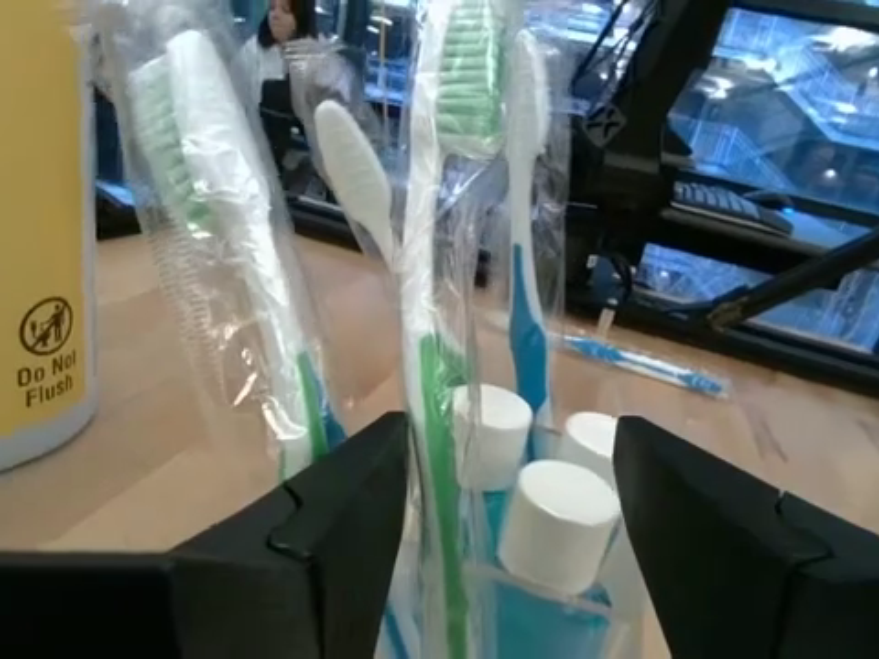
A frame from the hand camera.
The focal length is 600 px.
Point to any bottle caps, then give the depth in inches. (557,513), 4.9 inches
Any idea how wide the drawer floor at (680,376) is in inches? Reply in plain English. I don't see the drawer floor anywhere in the frame.
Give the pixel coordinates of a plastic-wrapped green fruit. I don't see a plastic-wrapped green fruit.
